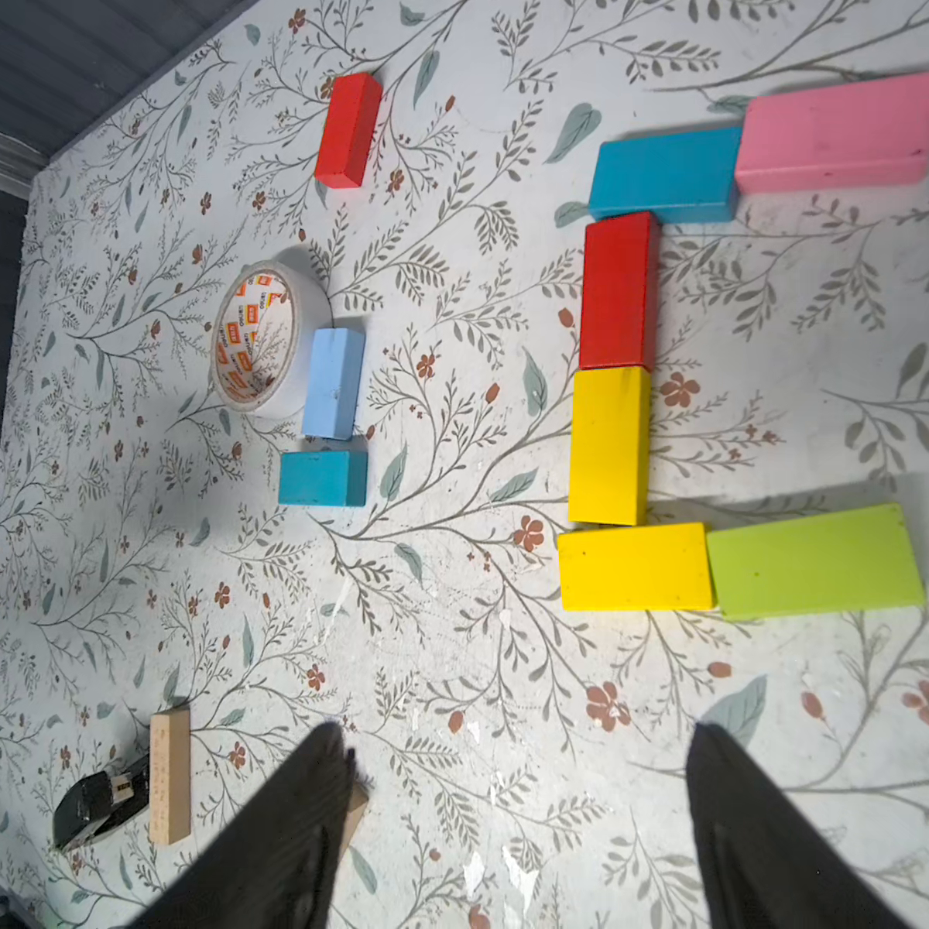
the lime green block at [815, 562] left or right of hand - right
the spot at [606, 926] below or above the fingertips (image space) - below
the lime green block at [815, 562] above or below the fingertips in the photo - above
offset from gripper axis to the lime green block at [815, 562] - right by 9.9 centimetres and down by 2.2 centimetres
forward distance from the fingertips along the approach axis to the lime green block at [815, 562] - 8.2 centimetres
